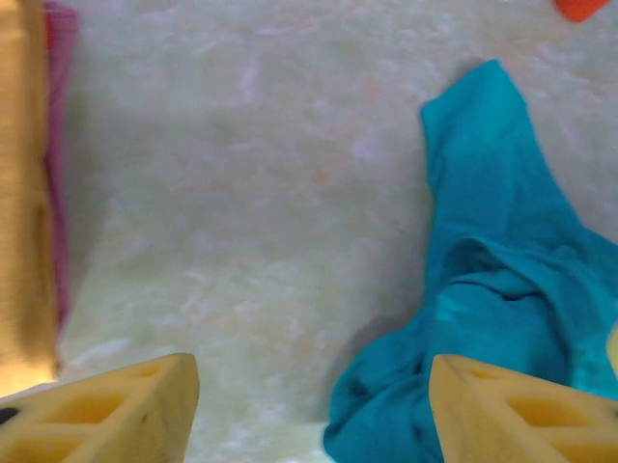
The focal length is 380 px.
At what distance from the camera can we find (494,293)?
0.639 feet

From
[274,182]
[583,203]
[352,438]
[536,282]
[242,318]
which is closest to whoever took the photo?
[536,282]

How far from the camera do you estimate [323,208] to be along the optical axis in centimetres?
26.9

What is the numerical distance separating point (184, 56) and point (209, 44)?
21 mm

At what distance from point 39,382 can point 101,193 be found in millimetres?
109

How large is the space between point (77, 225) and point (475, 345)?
0.226 m

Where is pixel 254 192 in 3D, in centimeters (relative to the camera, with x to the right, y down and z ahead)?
(-3.7, -2.6, 25.7)

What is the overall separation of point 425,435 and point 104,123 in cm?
25.9

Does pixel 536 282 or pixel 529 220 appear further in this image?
pixel 529 220

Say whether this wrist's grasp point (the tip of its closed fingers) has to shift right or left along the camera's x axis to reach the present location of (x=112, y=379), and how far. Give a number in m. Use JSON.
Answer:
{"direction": "left", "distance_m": 0.040}

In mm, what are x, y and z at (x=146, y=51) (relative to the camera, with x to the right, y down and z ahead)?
(-111, -123, 257)

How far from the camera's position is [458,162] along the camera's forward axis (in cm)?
29.5

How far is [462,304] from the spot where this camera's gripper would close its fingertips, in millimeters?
130

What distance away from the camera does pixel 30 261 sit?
0.161 m

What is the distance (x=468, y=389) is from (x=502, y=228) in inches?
9.89

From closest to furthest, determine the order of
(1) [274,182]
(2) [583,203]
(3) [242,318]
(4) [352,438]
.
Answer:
1. (4) [352,438]
2. (3) [242,318]
3. (1) [274,182]
4. (2) [583,203]

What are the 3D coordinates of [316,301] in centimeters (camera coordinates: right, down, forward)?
(0.5, 4.6, 25.1)

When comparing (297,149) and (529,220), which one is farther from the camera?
(529,220)

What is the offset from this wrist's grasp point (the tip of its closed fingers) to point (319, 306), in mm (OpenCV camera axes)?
(6, 20, 156)

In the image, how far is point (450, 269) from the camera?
10.45 inches

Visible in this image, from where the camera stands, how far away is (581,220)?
347mm

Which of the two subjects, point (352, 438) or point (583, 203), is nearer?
point (352, 438)

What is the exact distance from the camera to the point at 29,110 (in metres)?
0.168

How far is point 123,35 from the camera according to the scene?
0.837ft

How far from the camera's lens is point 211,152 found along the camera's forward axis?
25.4cm

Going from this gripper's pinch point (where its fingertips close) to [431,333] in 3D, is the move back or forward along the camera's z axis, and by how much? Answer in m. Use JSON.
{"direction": "forward", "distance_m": 0.111}

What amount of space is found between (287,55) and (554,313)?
0.248 metres
